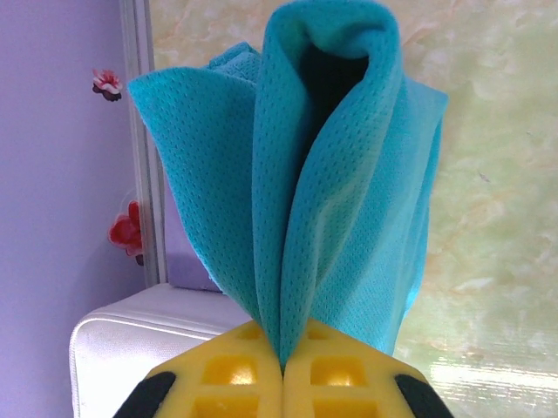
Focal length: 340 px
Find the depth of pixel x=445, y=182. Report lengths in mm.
About 284 millimetres.
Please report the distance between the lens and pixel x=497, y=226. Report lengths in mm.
About 274 millimetres.
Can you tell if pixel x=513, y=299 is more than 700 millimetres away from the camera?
No.
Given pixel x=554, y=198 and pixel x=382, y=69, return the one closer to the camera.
Pixel x=382, y=69.
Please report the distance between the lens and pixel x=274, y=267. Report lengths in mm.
About 74 millimetres.
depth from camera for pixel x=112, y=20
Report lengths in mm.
About 409 millimetres.
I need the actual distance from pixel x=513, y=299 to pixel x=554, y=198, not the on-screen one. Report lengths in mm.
About 85 millimetres.
